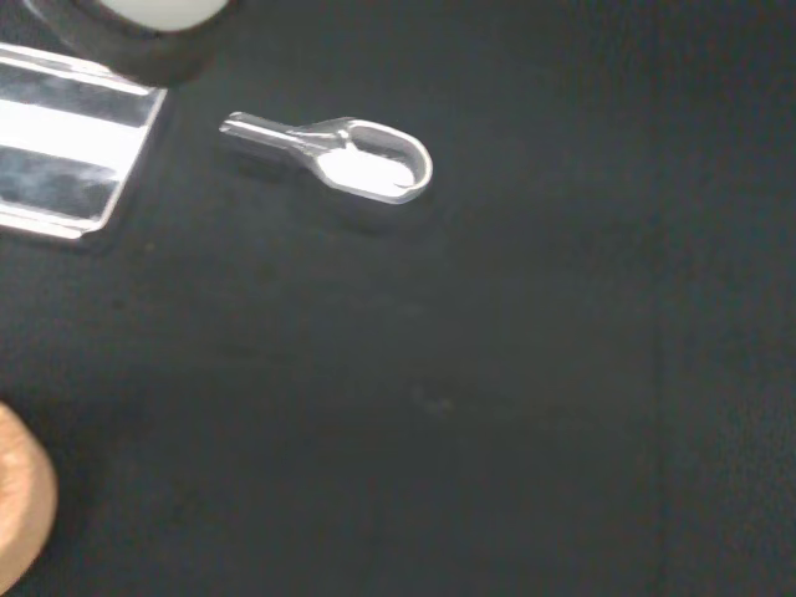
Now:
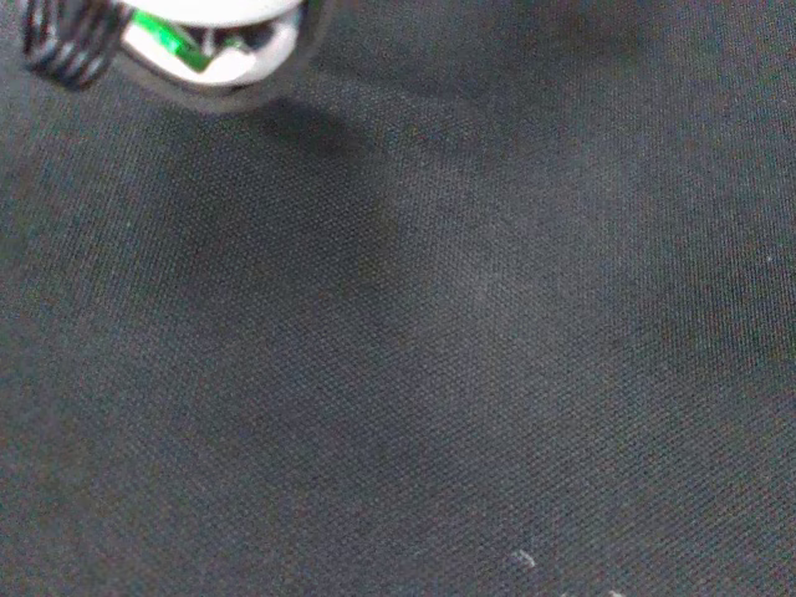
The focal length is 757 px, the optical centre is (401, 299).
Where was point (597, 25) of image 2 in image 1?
[469, 209]
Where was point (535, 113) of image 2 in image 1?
[440, 244]
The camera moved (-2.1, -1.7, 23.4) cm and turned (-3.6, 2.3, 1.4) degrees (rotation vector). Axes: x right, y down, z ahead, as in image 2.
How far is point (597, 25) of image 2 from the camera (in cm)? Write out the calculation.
In image 1: (469, 209)
Lens distortion: small
Corrected for the turn = (469, 209) rotated by (3.6, -2.3, -1.4) degrees = (436, 159)
Disparity in x = 436 − 597 = -161 px
Pixels from centre = 436 − 401 = 35 px
Depth = (focal length × move right − pixels from centre × move ahead) ÷ disparity = (757 × (-2.1) − 35 × 23.4) ÷ (-161) = (-1589.7 − 819) ÷ (-161) = -2408.7 ÷ (-161) = 15.0 cm
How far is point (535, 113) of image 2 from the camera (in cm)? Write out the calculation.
In image 1: (440, 244)
Lens distortion: small
Corrected for the turn = (440, 244) rotated by (3.6, -2.3, -1.4) degrees = (408, 195)
Disparity in x = 408 − 535 = -127 px
Pixels from centre = 408 − 401 = 7 px
Depth = (focal length × move right − pixels from centre × move ahead) ÷ disparity = (757 × (-2.1) − 7 × 23.4) ÷ (-127) = (-1589.7 − 163.8) ÷ (-127) = -1753.5 ÷ (-127) = 13.8 cm
